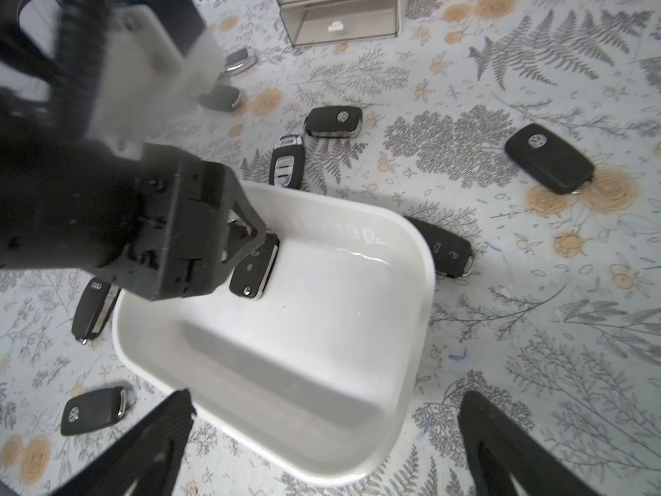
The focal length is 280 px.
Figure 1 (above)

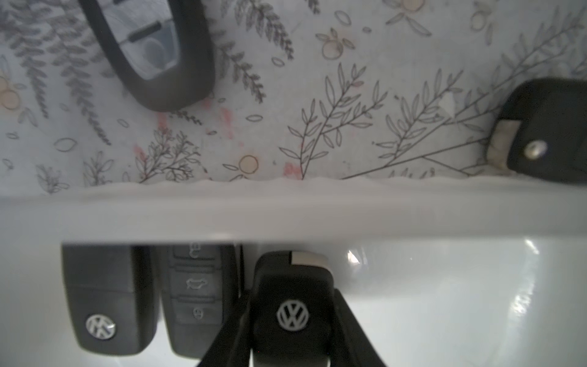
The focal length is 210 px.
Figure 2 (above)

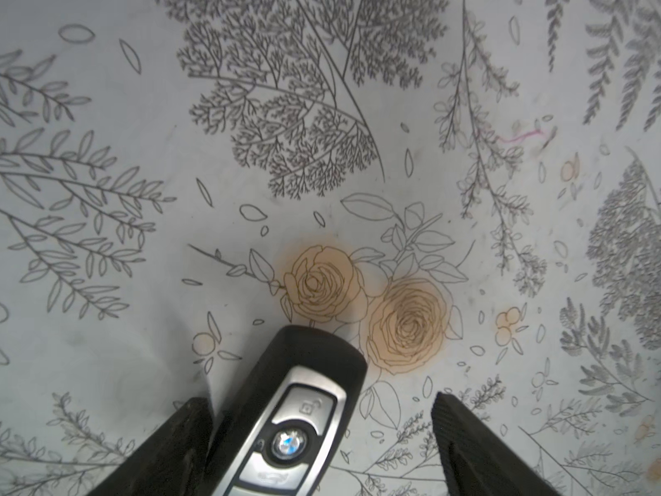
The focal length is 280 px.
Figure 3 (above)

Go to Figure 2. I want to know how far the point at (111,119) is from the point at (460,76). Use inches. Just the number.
5.9
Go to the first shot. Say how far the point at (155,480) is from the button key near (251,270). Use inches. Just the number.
7.5
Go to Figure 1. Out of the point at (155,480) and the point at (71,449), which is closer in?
point at (155,480)
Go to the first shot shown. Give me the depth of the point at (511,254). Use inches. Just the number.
9.0
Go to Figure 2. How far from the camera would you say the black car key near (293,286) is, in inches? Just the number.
3.0
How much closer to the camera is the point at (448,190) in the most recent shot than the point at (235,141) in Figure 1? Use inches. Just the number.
10.1
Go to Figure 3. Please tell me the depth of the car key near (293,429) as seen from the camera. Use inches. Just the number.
3.3
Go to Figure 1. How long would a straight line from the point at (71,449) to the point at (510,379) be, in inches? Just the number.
16.0
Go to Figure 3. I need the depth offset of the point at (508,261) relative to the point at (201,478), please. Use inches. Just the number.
1.5
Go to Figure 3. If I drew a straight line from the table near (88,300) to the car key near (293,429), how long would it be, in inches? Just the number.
2.8
